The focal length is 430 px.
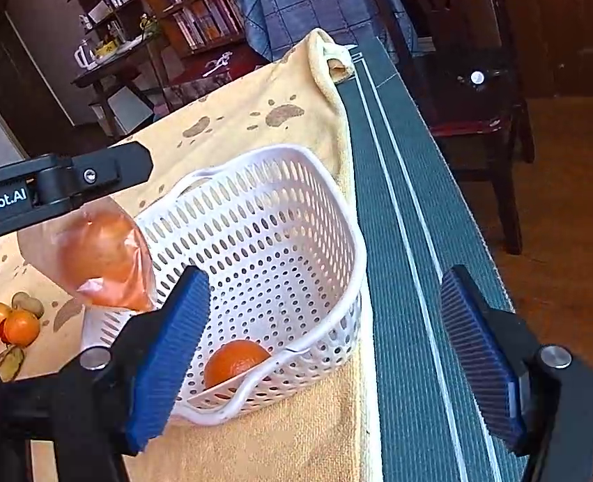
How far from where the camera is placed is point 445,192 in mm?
287

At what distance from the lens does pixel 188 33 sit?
6.701ft

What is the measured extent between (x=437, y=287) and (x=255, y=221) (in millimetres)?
132

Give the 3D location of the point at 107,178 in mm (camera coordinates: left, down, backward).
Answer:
(74, -22, -156)

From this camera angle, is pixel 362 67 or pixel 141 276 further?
pixel 362 67

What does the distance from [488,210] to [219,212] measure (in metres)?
1.01

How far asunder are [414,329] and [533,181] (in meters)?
1.10

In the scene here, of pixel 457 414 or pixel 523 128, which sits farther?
pixel 523 128

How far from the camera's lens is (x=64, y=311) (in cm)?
39.3

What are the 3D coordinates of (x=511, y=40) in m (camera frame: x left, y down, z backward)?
(-0.571, -0.512, -0.936)

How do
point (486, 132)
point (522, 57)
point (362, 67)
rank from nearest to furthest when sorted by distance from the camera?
1. point (362, 67)
2. point (486, 132)
3. point (522, 57)

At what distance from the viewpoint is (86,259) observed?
170 mm

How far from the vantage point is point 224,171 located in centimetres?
28.4

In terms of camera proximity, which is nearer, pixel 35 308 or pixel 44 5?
pixel 35 308

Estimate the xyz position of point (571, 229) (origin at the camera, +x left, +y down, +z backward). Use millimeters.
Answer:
(-705, -2, -944)

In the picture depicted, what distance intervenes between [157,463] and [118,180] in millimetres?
175

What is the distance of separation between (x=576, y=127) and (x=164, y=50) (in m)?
2.07

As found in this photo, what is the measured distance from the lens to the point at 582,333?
30.13 inches

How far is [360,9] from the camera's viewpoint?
113.2cm

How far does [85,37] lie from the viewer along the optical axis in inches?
122.31

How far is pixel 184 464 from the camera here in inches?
8.74

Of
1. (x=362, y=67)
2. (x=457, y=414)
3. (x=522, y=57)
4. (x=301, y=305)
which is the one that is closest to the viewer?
(x=457, y=414)

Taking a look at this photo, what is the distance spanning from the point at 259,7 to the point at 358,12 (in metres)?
0.40
